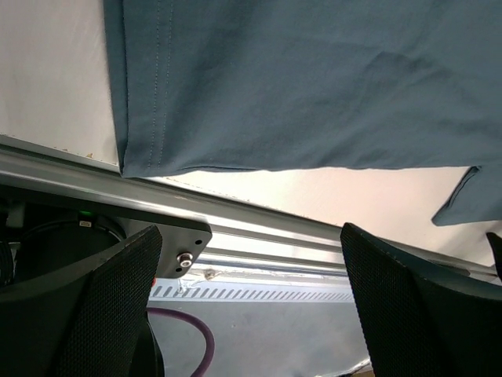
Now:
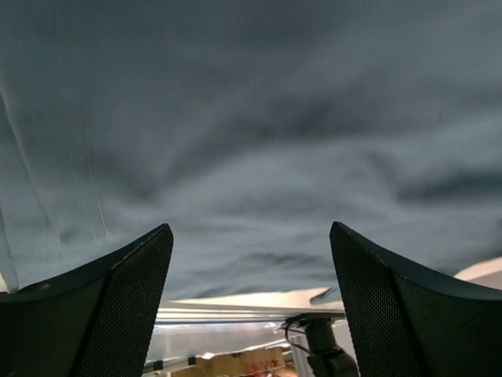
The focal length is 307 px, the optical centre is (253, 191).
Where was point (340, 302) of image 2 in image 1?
[464, 232]
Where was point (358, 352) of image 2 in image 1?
on the gripper
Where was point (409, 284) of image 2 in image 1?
on the gripper
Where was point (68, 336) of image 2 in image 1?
on the gripper
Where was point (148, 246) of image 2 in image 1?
on the gripper
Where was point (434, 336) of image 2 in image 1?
on the gripper
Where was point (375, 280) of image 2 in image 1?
on the gripper
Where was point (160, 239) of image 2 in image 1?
on the gripper
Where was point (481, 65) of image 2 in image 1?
out of view
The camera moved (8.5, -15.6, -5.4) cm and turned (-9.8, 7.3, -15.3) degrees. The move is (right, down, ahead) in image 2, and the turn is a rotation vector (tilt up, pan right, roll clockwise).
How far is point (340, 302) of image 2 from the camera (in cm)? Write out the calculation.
In image 1: (464, 232)
Lens distortion: small
With the camera's turn undone = (464, 232) rotated by (9.8, -7.3, 15.3) degrees = (398, 223)
Parallax in y = 223 − 302 = -79 px
Pixels from centre = 223 − 191 = 32 px
Depth = (focal length × move down − pixels from centre × move ahead) / parallax = (307 × (-15.6) − 32 × (-5.4)) / (-79) = (-4789.2 − (-172.8)) / (-79) = -4616.4 / (-79) = 58.4 cm
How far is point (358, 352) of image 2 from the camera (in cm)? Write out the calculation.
In image 1: it moves with the camera, so can't triangulate
Estimated depth ≈ 11.0 cm
